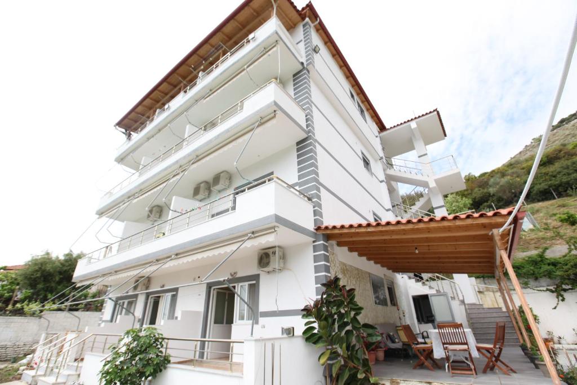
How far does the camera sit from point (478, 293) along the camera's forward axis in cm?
1409

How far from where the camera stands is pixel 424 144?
16.7m

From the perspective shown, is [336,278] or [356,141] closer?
[336,278]

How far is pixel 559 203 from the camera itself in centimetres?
2262

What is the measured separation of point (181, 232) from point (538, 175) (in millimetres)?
35395

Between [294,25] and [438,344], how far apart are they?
13.8 m

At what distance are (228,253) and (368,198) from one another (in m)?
8.04

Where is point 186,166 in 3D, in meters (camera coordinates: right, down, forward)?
(-4.38, -1.11, 10.60)

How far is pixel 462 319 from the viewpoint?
11.9 meters

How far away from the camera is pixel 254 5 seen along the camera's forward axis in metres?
11.1

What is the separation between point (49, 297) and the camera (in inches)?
753

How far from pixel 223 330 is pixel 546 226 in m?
22.4

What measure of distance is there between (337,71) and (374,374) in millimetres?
13745

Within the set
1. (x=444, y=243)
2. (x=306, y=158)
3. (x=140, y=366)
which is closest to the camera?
(x=140, y=366)

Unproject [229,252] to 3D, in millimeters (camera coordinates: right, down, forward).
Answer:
(-1814, 1840, 7547)

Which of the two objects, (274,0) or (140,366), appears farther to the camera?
(274,0)

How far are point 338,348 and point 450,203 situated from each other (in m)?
28.2

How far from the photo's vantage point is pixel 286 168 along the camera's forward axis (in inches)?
356

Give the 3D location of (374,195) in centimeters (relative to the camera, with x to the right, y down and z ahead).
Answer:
(488, 19, 1403)

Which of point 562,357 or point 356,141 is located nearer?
point 562,357

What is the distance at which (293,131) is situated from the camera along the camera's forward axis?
870 cm

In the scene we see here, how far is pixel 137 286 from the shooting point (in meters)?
12.3

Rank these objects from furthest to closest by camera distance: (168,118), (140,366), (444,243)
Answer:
(168,118), (444,243), (140,366)
